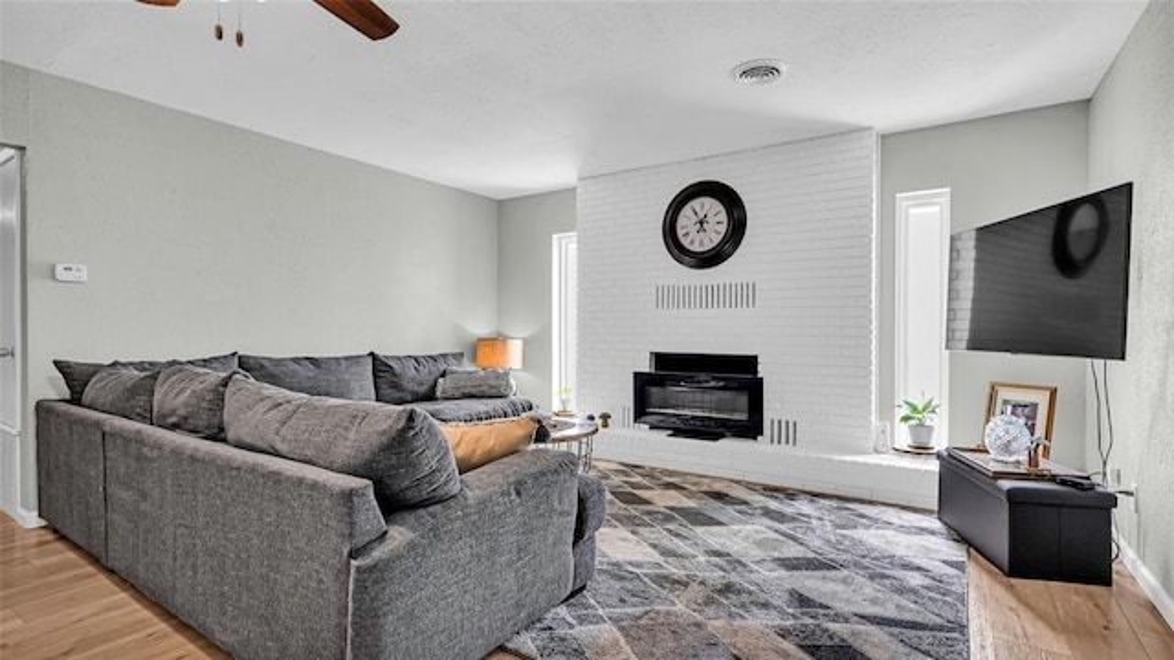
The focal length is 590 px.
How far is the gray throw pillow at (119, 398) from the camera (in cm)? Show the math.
Opposite edges: (83, 390), (153, 401)
True span ≈ 31.2 cm
Apparent span = sqrt((153 - 83)^2 + (401 - 390)^2) = 71 px
Distance = focal length * true span / apparent span = 590 * 31.2 / 71 = 259.3 cm
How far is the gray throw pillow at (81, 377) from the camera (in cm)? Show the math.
Opposite edges: (52, 365), (107, 365)
True span ≈ 28.4 cm
Apparent span = 107 - 52 = 55 px
Distance = focal length * true span / apparent span = 590 * 28.4 / 55 = 304.7 cm
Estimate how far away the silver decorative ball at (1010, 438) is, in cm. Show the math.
Opposite edges: (983, 438), (1032, 438)
True span ≈ 23.3 cm
Apparent span = 1032 - 983 = 49 px
Distance = focal length * true span / apparent span = 590 * 23.3 / 49 = 280.6 cm
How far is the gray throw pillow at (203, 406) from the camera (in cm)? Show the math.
Opposite edges: (158, 376), (246, 375)
True span ≈ 33.2 cm
Apparent span = sqrt((246 - 158)^2 + (376 - 375)^2) = 88 px
Distance = focal length * true span / apparent span = 590 * 33.2 / 88 = 222.6 cm
